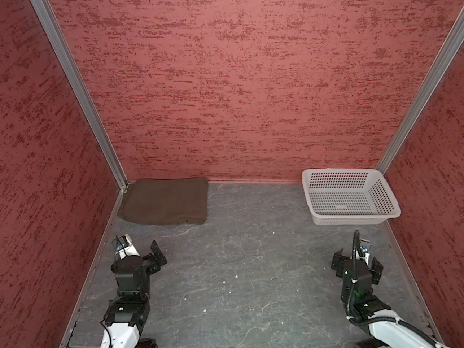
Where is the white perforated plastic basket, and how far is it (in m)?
(362, 196), 1.181 m
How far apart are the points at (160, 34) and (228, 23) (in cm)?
21.1
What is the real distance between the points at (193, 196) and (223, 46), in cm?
60.4
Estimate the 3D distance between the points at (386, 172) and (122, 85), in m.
1.140
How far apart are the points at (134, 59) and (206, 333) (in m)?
0.907
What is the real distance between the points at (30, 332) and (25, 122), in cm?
56.7
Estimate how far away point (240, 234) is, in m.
1.059
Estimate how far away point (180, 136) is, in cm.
107.3
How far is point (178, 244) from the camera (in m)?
1.024
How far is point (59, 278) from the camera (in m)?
0.834
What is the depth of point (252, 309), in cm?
86.8
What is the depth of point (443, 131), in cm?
86.4
